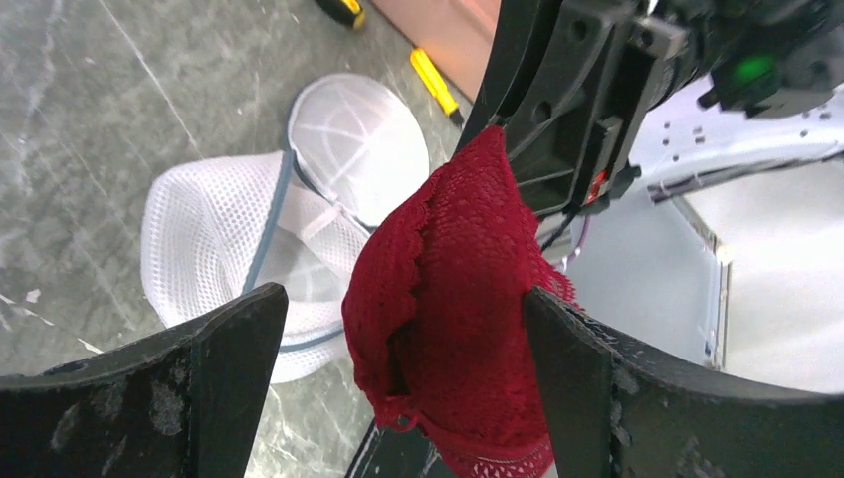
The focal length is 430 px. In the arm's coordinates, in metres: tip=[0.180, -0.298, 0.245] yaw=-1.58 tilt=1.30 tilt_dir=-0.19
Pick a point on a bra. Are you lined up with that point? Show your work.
Bra: pixel (458, 289)
Where the gripper would land if lowered straight down: (393, 296)
Offset right in the image ≈ 0.017 m
Offset up in the image ≈ 0.002 m
Image right, in the arm's axes = (cos(yaw), sin(yaw)) = (cos(-1.58), sin(-1.58)) = (-0.009, -1.000)
Image up, in the arm's axes = (-sin(yaw), cos(yaw)) = (1.000, -0.009)
Move = offset right · image right + offset up · image up = 0.017 · (-0.009, -1.000) + 0.002 · (1.000, -0.009) = (0.002, -0.017) m
New position = tip + move = (0.180, -0.298) + (0.002, -0.017) = (0.182, -0.315) m
Distance to move = √(0.002² + (-0.017)²) = 0.017 m
Lined up (within 0.02 m)? 0.017 < 0.02, so yes
